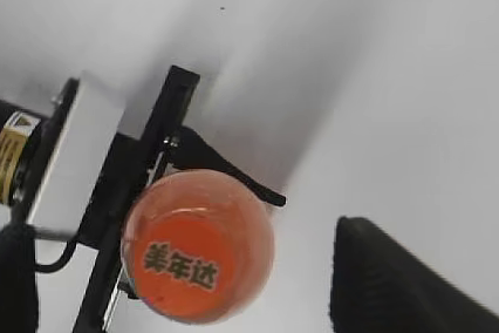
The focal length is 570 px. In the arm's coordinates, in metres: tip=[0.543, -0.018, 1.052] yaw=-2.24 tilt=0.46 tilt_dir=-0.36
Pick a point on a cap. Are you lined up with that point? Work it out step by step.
Cap: at (188, 264)
Where the gripper would land: (208, 233)
Offset right in the image ≈ -0.006 m
Offset up in the image ≈ -0.009 m
Image right, in the arm's axes = (cos(yaw), sin(yaw)) = (cos(-2.24), sin(-2.24)) = (-0.620, -0.784)
Image up, in the arm's axes = (-sin(yaw), cos(yaw)) = (0.784, -0.620)
Move = offset right * image right + offset up * image up = -0.006 * (-0.620, -0.784) + (-0.009) * (0.784, -0.620) = (-0.003, 0.010) m
New position = tip + move = (0.543, -0.018) + (-0.003, 0.010) = (0.540, -0.008) m
Distance to move = sqrt((-0.003)^2 + 0.010^2) = 0.010 m
Lined up (within 0.02 m)? 0.010 < 0.02, so yes
